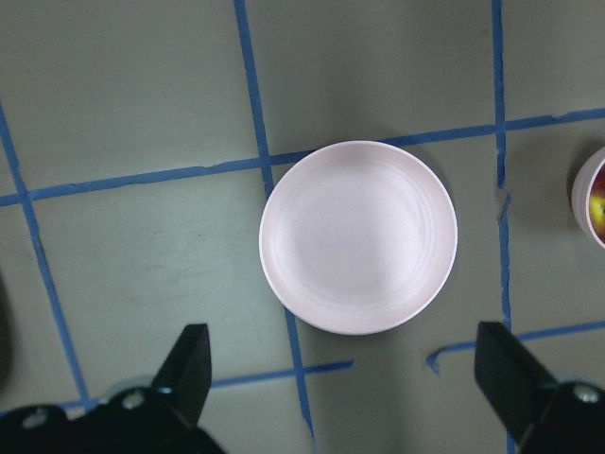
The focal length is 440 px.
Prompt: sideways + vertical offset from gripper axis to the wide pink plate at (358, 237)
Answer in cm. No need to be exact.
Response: right 3 cm; down 4 cm

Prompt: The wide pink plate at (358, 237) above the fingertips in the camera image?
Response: yes

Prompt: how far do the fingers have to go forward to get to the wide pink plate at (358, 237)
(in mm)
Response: around 296 mm

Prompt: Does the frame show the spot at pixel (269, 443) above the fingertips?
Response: no

